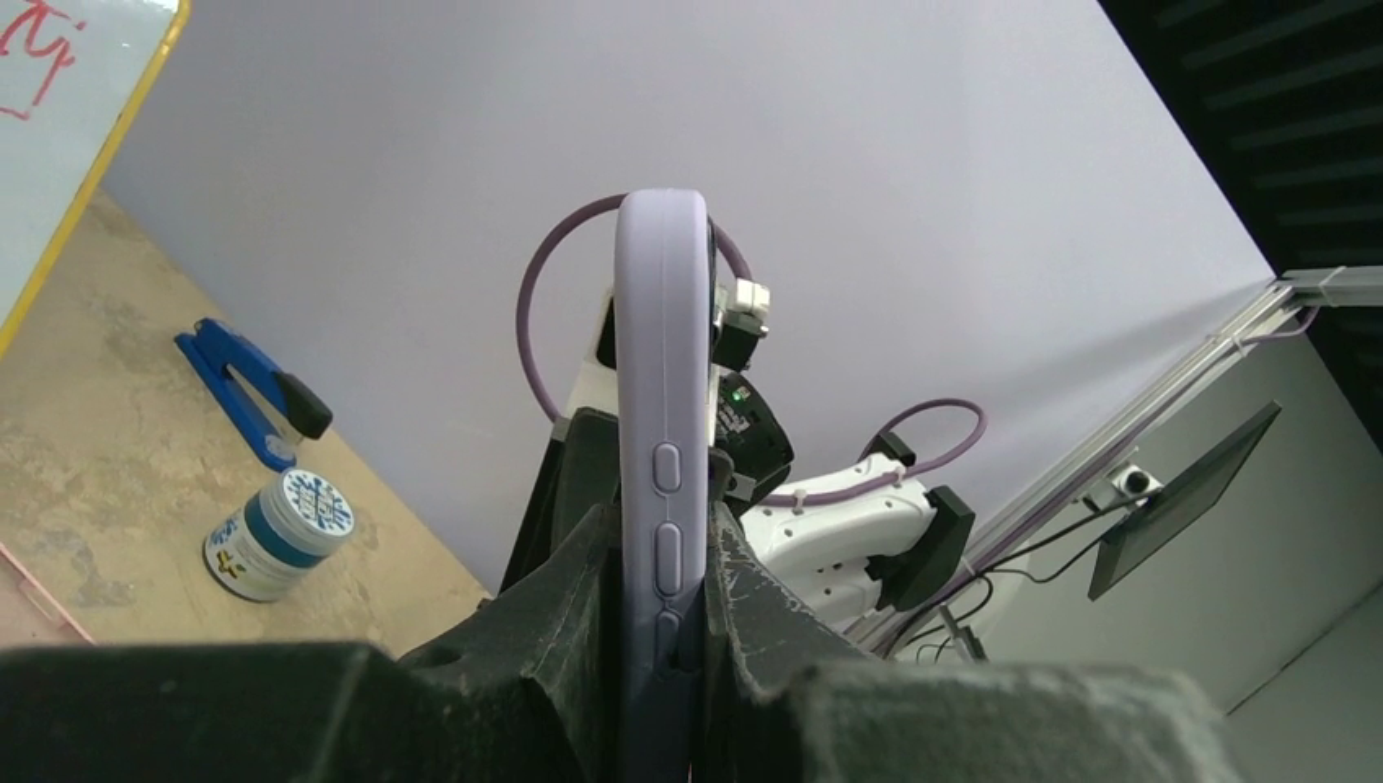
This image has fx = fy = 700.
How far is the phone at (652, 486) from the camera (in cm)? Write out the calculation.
Actual span ~ 1.1 cm
Opposite edges: (622, 486), (706, 486)
Apparent span = 706 - 622 = 84 px
Distance = focal length * actual span / apparent span = 700 * 1.1 / 84 = 9.2 cm
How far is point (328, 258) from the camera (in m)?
0.733
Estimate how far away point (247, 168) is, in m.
0.716
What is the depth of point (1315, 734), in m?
2.639
